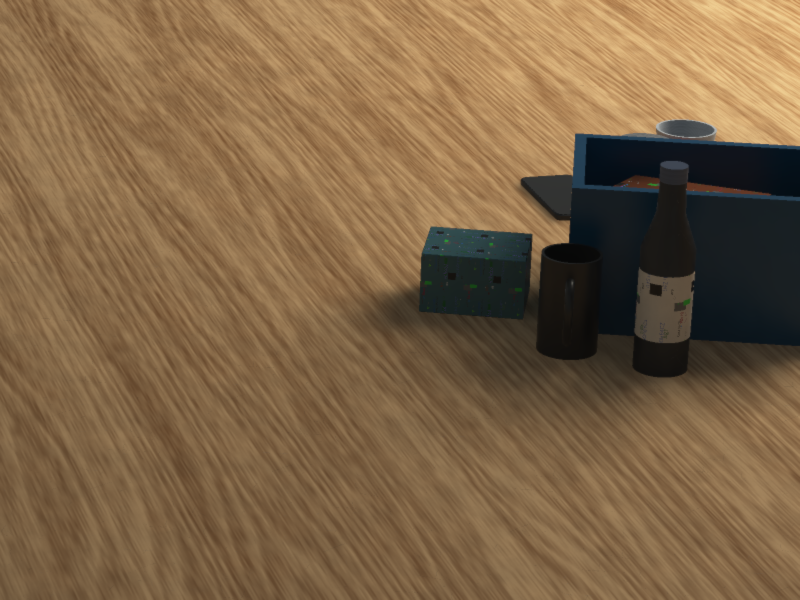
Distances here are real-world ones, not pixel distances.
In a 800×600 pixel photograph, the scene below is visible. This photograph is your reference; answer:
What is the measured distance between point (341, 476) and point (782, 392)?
1.743 ft

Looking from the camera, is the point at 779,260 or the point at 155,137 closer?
the point at 779,260

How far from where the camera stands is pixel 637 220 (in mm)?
3185

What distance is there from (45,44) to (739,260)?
4.647 feet

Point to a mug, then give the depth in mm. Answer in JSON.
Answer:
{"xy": [569, 301], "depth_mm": 3100}

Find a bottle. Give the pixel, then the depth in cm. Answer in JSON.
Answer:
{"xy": [666, 281], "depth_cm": 308.3}

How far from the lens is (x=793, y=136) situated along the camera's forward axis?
3.952m

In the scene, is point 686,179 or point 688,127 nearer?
point 686,179

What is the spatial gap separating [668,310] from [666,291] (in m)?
0.022

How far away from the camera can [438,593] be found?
2621 millimetres

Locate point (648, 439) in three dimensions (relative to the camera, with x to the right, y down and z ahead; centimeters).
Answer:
(25.4, 14.3, 296.5)

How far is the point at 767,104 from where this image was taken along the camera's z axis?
13.415ft

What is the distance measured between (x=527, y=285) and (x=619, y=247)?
151 millimetres

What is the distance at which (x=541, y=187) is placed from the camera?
3.683 m

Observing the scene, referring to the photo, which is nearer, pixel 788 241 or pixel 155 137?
pixel 788 241

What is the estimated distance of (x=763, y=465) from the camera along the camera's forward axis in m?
2.914

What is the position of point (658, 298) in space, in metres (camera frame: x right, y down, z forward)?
(0.276, -0.002, 3.092)

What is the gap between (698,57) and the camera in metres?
4.302

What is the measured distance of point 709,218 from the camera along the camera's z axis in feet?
10.427
